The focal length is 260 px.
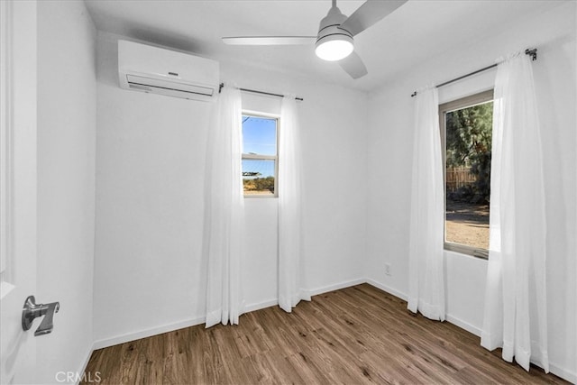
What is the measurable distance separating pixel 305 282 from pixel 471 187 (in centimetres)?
201

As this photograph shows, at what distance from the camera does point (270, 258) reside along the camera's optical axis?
2852 mm

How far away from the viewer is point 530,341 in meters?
1.93

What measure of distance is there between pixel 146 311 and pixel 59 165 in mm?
1479

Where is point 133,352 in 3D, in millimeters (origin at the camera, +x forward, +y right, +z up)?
(2062, -1249, -1289)

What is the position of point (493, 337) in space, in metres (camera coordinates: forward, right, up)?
(2.05, 1.65, -1.17)

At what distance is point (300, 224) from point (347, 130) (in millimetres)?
1415

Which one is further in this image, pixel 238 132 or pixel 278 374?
pixel 238 132

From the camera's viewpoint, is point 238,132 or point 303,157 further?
point 303,157

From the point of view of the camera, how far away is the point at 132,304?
7.27ft

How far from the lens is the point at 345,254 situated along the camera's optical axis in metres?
3.39

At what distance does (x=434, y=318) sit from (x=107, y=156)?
11.1 feet

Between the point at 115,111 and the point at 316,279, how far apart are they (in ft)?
8.93

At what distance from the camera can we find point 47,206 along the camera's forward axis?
126 cm

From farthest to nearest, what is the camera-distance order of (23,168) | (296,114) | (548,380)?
1. (296,114)
2. (548,380)
3. (23,168)

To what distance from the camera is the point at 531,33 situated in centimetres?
195

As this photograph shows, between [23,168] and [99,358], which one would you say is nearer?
[23,168]

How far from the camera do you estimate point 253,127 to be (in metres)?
2.88

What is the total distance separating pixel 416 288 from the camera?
2703 mm

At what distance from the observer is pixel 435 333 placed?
7.65ft

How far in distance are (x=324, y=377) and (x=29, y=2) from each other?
7.60 feet

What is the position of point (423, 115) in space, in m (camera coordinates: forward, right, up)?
(2.64, 1.39, 0.79)

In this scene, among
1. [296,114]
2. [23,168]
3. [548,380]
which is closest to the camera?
[23,168]
